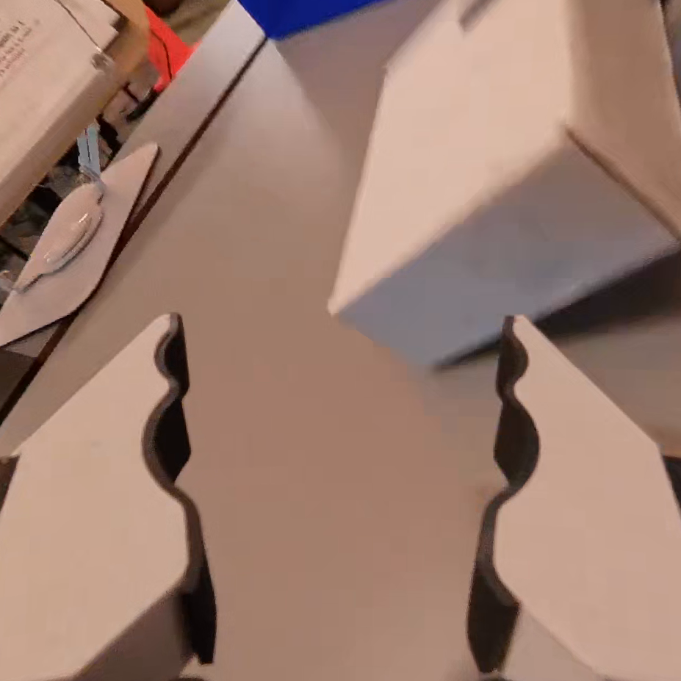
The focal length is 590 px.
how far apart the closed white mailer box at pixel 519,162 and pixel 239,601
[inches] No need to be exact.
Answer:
About 7 in, straight-line.
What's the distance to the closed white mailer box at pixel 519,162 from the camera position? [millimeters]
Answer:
Somewhere near 159 mm.
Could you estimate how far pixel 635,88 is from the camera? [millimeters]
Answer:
Somewhere near 178 mm.
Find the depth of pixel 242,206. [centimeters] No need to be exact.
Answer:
That's 43 cm.
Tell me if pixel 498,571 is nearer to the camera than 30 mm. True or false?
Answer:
False
